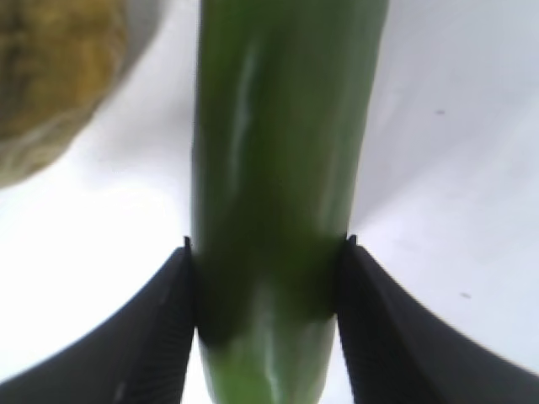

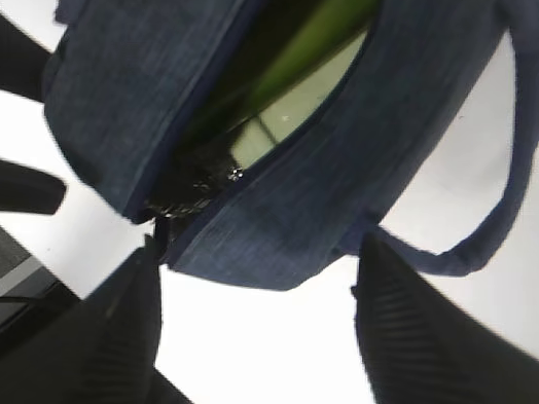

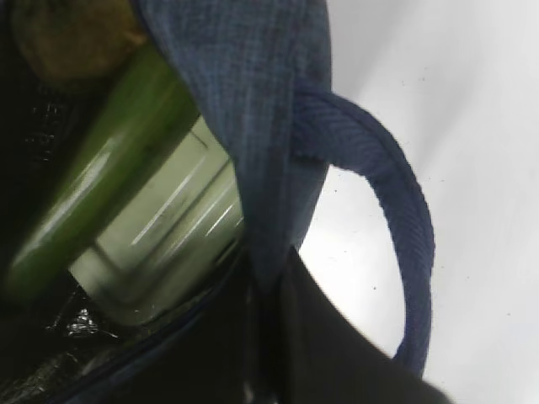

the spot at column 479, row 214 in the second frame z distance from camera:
13.8 inches
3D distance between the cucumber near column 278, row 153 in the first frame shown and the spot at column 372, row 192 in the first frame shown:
2.5 inches
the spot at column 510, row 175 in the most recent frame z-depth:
11.0 inches
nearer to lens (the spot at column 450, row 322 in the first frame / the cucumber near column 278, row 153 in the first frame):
the cucumber near column 278, row 153 in the first frame
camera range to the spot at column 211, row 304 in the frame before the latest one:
15.2 inches
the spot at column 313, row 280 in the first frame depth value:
4.2 inches
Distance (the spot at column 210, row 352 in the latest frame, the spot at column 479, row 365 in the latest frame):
11.8 inches
